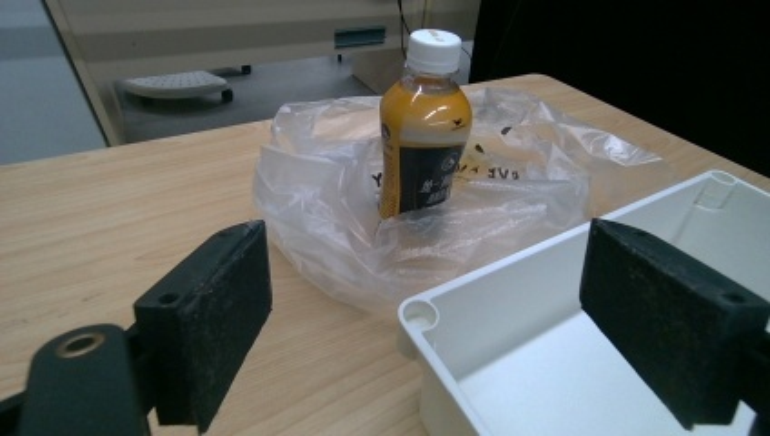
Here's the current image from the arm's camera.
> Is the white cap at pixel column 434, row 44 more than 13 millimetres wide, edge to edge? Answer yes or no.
Yes.
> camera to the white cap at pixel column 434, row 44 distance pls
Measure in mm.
211 millimetres.
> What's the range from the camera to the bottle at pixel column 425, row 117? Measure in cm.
22.6 centimetres.
